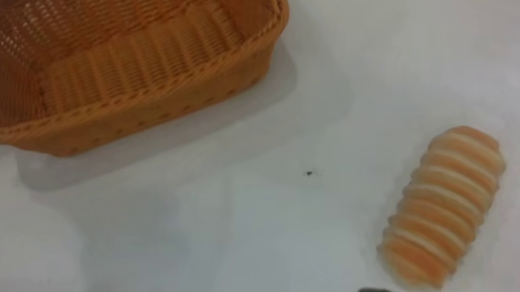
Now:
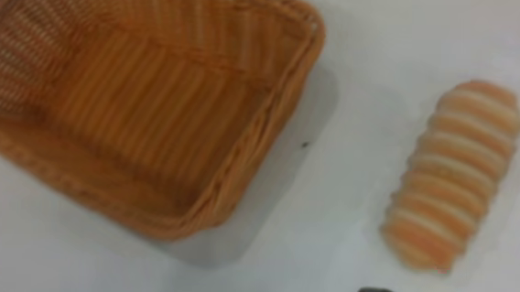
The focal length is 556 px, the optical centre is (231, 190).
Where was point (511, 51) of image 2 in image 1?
[493, 107]
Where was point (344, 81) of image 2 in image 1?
[346, 121]
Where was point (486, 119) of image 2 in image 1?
[474, 157]
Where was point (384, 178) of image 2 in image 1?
[381, 206]
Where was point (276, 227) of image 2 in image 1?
[280, 244]
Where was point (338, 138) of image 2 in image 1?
[339, 169]
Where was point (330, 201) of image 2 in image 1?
[331, 224]
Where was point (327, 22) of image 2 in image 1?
[332, 71]
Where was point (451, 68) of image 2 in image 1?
[441, 117]
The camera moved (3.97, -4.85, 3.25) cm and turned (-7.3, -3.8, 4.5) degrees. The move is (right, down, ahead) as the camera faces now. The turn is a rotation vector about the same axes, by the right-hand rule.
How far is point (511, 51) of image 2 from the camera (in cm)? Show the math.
Match in image 1: (493, 107)
Lens distortion: small
With the camera's turn undone = (493, 107) rotated by (7.3, 3.8, -4.5) degrees = (538, 5)
Parallax in y = 5 - 51 = -46 px
Pixels from centre = 5 - 190 = -185 px
Depth = (focal length * move down - pixels from centre * move ahead) / parallax = (556 * (-4.85) - (-185) * 3.25) / (-46) = (-2696.6 - (-601.25)) / (-46) = -2095.35 / (-46) = 45.6 cm
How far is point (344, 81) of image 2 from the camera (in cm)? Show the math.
Match in image 1: (346, 121)
Lens distortion: small
With the camera's turn undone = (346, 121) rotated by (7.3, 3.8, -4.5) degrees = (380, 35)
Parallax in y = 35 - 81 = -46 px
Pixels from centre = 35 - 190 = -155 px
Depth = (focal length * move down - pixels from centre * move ahead) / parallax = (556 * (-4.85) - (-155) * 3.25) / (-46) = (-2696.6 - (-503.75)) / (-46) = -2192.85 / (-46) = 47.7 cm
